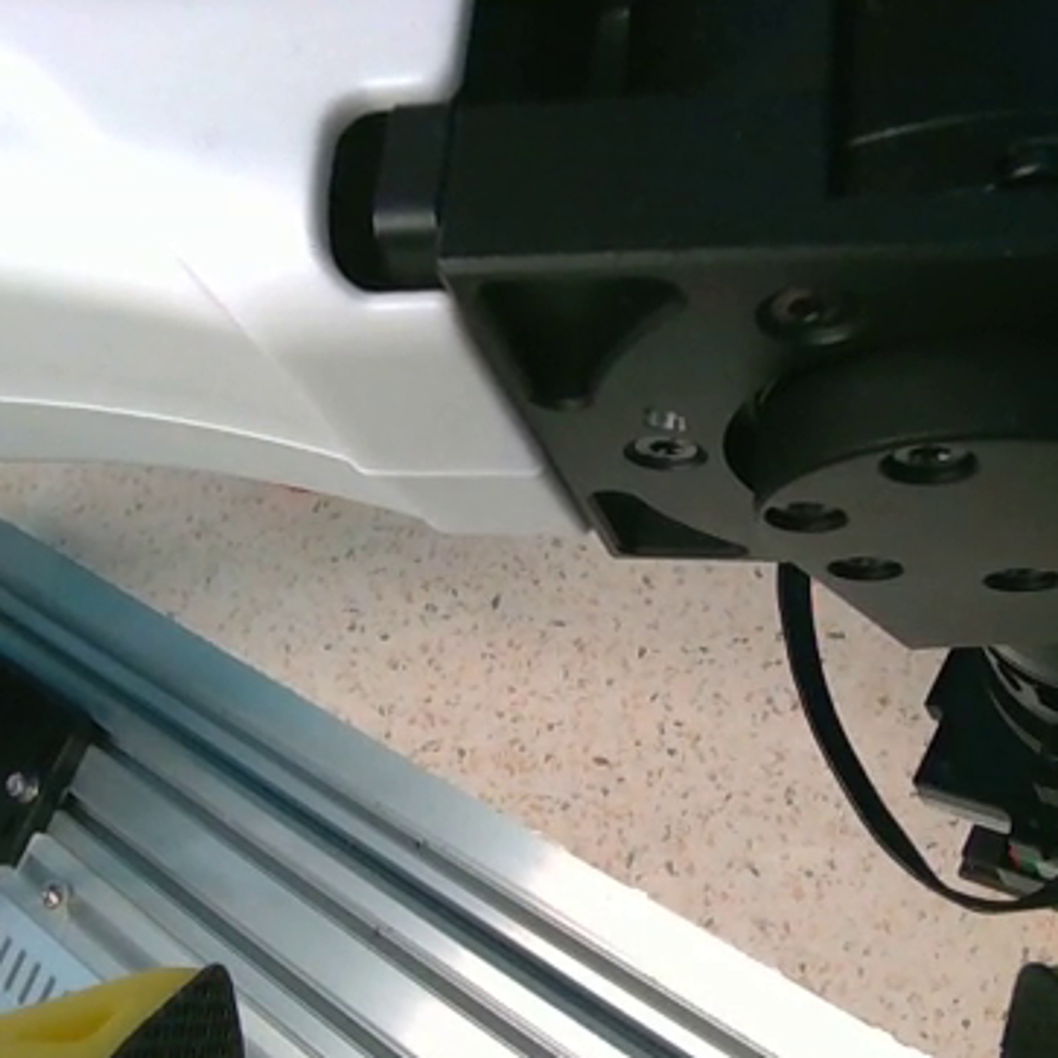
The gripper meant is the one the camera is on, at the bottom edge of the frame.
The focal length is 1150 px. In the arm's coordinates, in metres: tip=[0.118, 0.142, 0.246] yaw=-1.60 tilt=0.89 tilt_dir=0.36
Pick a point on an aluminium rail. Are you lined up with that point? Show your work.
Aluminium rail: pixel (397, 910)
Where the gripper would land if it went straight down: (1013, 1009)
Offset right in the image ≈ -0.198 m
Offset up in the image ≈ 0.034 m
Image right, in the arm's axes = (cos(yaw), sin(yaw)) = (cos(-1.60), sin(-1.60)) = (-0.029, -1.000)
Image up, in the arm's axes = (-sin(yaw), cos(yaw)) = (1.000, -0.029)
Move = offset right · image right + offset up · image up = -0.198 · (-0.029, -1.000) + 0.034 · (1.000, -0.029) = (0.040, 0.197) m
Target = tip + move = (0.118, 0.142) + (0.040, 0.197) = (0.158, 0.339) m
Distance to move = √(0.040² + 0.197²) = 0.201 m
Lined up (within 0.02 m)? 0.201 ≥ 0.02, so no
